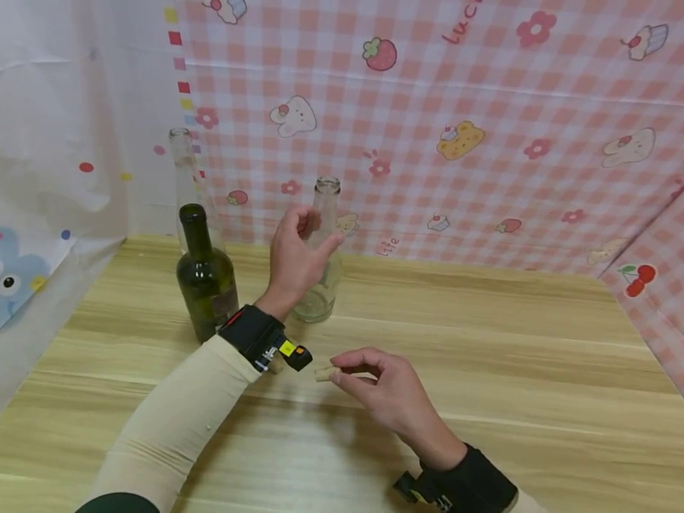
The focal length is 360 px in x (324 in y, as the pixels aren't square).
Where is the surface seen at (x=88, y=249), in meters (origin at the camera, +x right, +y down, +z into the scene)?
(-0.457, -0.013, 0.597)

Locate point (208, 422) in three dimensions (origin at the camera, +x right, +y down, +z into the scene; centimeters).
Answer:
(-14.0, 19.5, 36.2)

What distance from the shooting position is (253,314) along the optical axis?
1.347 feet

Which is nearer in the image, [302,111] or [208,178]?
[302,111]

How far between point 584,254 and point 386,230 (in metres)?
0.39

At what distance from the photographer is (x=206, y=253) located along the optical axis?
42.7 centimetres

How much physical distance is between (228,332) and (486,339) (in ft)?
1.48

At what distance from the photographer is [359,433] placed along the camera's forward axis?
1.666 ft

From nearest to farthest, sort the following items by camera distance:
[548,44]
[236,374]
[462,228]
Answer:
[236,374], [548,44], [462,228]

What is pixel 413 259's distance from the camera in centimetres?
76.6

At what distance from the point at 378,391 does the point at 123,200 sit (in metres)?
0.59

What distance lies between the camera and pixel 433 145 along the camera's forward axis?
577 mm

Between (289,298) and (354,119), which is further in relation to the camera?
(354,119)

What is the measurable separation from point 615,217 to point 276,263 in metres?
0.61

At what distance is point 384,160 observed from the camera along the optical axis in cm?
59.4

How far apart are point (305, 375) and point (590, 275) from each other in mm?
638

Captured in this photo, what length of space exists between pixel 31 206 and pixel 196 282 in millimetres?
279

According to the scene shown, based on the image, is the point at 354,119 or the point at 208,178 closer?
the point at 354,119

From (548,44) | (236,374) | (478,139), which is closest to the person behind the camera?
(236,374)

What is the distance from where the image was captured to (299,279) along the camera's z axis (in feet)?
1.42

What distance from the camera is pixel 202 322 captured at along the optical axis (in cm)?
49.5

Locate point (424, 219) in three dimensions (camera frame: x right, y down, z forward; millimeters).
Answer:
(154, -79, 695)

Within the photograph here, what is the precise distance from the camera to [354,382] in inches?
16.51
